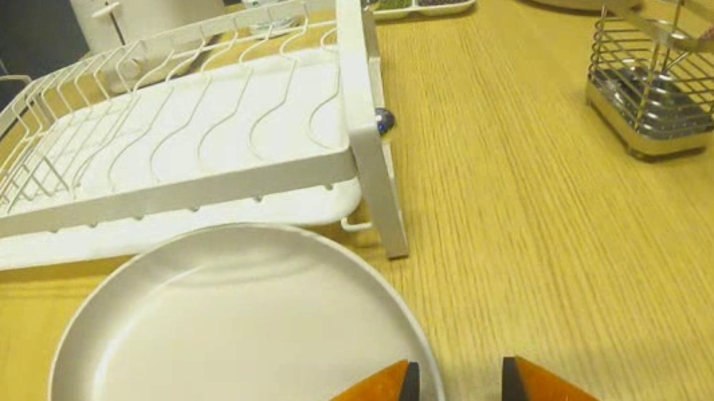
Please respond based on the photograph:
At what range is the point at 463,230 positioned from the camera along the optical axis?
22.6cm

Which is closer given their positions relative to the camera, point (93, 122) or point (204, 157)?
point (204, 157)

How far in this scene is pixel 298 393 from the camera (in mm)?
167

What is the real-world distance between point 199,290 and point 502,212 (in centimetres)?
16.9

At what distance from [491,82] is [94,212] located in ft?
1.027

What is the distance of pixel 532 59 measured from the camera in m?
0.365

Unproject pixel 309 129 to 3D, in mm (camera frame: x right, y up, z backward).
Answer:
(-34, 56, -301)

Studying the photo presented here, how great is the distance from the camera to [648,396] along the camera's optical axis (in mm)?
126

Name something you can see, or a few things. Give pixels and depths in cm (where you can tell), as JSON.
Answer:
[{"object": "basket", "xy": [662, 78]}, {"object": "plate", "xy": [224, 354], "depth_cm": 18.9}, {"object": "table", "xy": [665, 272], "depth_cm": 16.6}, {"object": "dish rack", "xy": [155, 125], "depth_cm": 35.7}]

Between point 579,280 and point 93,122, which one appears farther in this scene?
point 93,122

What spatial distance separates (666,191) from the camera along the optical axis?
8.03 inches

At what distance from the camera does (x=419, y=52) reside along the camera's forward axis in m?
0.416

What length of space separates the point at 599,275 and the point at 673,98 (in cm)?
14.9

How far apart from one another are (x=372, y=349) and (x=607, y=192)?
0.526 feet

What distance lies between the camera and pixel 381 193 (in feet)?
0.598

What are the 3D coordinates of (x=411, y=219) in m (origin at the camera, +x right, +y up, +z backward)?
(0.030, -0.012, -0.242)

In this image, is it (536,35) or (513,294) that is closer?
(513,294)

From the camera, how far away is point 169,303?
0.704 feet
